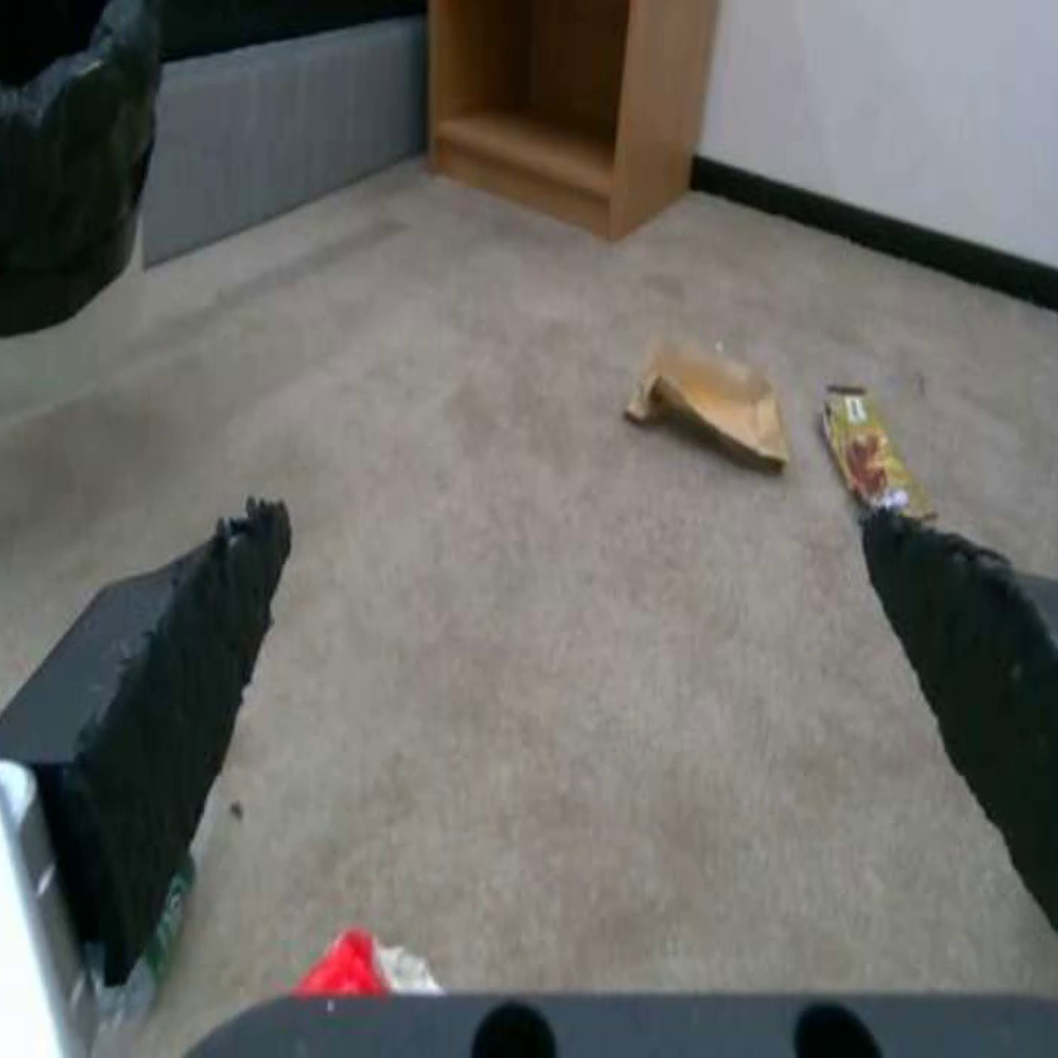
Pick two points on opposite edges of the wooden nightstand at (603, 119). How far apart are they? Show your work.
True size ≈ 50.8 cm
Opposite edges: (426, 119), (701, 119)
Size in pixels = 701 - 426 = 275 px
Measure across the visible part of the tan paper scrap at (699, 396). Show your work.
True size ≈ 16.0 cm
Opposite edges: (641, 374), (784, 429)
Size in pixels = √((784 - 641)² + (429 - 374)²) = 153 px
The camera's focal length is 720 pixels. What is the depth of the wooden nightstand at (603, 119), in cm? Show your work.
Depth = focal length · true size / size in pixels = 720 · 50.8 / 275 = 133.0 cm
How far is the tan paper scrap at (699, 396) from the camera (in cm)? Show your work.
Depth = focal length · true size / size in pixels = 720 · 16.0 / 153 = 75.3 cm
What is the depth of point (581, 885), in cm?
46.8
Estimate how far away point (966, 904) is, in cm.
48.2
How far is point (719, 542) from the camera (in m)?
0.708
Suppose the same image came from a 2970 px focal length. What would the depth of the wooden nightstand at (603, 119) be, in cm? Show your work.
Depth = focal length · true size / size in pixels = 2970 · 50.8 / 275 = 548.6 cm
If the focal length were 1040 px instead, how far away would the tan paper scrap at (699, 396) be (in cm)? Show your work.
Depth = focal length · true size / size in pixels = 1040 · 16.0 / 153 = 108.8 cm
